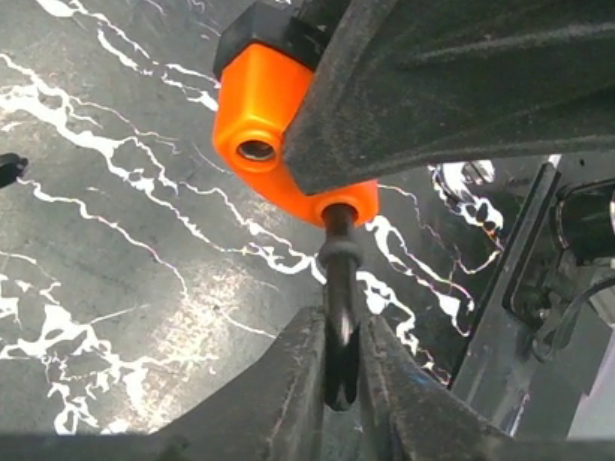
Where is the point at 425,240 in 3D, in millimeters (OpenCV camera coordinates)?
(84, 7, 454)

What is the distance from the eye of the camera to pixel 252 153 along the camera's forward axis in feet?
0.457

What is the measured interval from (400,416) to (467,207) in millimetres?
409

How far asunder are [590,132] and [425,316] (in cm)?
34.2

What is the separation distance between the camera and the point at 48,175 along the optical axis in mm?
348

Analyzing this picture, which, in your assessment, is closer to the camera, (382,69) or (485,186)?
(382,69)

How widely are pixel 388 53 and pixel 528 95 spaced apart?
28 mm

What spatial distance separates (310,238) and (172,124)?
108 mm

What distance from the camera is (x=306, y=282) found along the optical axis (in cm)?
40.8

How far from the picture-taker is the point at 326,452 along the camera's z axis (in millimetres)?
399

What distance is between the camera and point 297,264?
1.333 feet

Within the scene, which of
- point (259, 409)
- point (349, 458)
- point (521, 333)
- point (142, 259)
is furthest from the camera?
point (521, 333)

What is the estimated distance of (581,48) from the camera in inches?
4.35

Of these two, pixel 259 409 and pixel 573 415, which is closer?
pixel 259 409

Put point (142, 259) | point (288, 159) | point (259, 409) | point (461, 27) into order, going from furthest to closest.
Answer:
point (142, 259)
point (288, 159)
point (461, 27)
point (259, 409)

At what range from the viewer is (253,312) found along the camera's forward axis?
0.390 meters

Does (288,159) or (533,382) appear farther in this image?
(533,382)

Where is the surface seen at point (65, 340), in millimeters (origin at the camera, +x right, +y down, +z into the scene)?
(-124, 57, 341)

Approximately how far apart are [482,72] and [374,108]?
0.069 ft

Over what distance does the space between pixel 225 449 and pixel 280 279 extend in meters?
0.328

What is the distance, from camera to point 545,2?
4.16 inches

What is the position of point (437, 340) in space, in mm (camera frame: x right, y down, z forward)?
(92, 77, 448)

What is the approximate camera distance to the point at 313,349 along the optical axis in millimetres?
116
